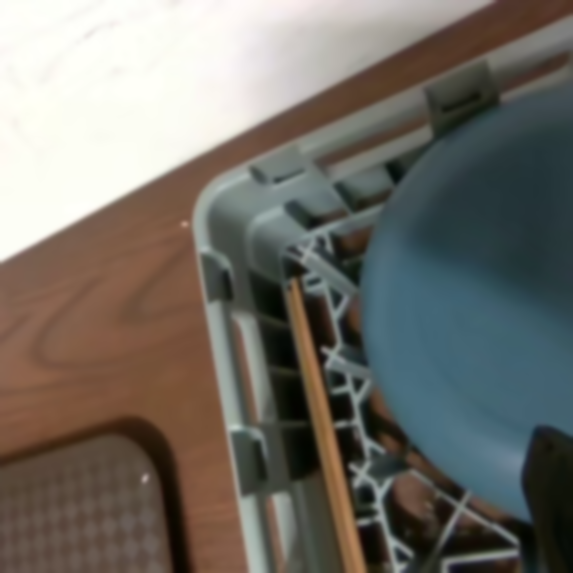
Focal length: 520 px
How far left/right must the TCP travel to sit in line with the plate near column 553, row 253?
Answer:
11.3cm right
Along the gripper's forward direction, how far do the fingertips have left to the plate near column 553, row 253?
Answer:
11.6cm
